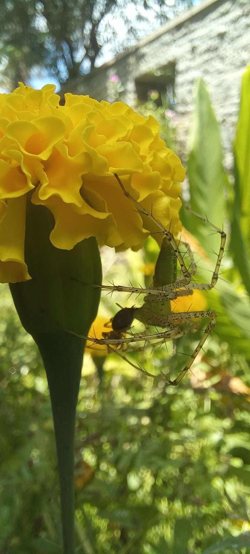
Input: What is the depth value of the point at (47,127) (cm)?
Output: 7.1cm
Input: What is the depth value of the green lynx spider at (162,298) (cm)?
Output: 10.0cm
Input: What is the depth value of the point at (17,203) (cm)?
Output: 7.1cm
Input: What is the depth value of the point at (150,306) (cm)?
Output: 10.1cm
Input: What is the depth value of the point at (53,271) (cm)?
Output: 7.7cm
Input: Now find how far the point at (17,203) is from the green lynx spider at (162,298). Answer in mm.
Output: 40mm
